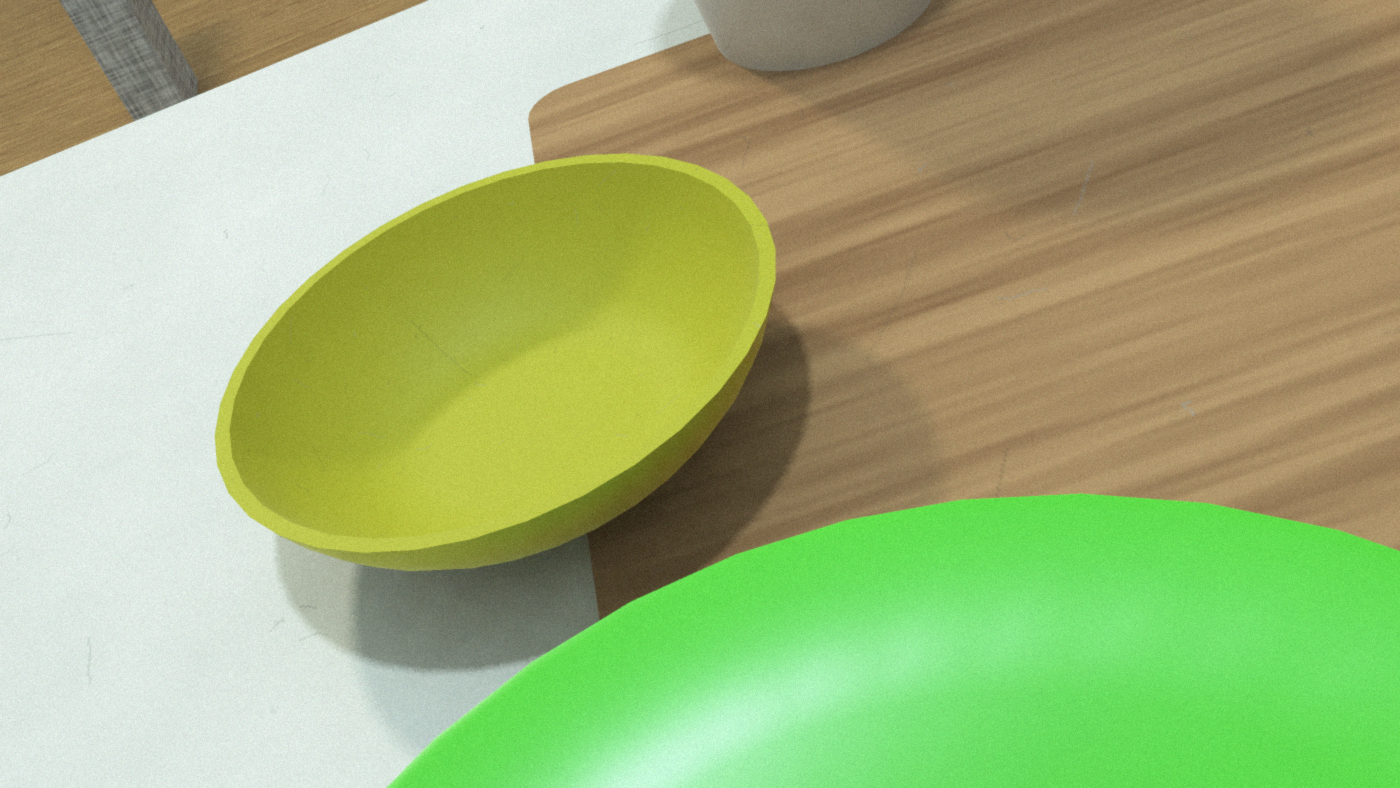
- what depth is the bowl at (x=501, y=364) at
Reply in plain English.
- About 31.9 centimetres.
- When you look at this photo, can you tell me which of the two, the spot at (x=383, y=503) or the spot at (x=927, y=510), is positioned farther away from the camera that took it? Reply in plain English.
- The spot at (x=383, y=503) sits farther back.
- Quick one: depth of the spot at (x=529, y=327)? Reply in plain English.
- Estimated at 32.3 centimetres.
- Quick one: the spot at (x=393, y=392) nearer the lens than the spot at (x=387, y=564)?
- Nope.
- How far away does the spot at (x=607, y=442) sit from the point where this was shot? Reply in plain English.
- I'd estimate 29.0 centimetres.
- How far does the camera sit from the spot at (x=719, y=185)? Reply in plain English.
- Estimated at 29.7 centimetres.
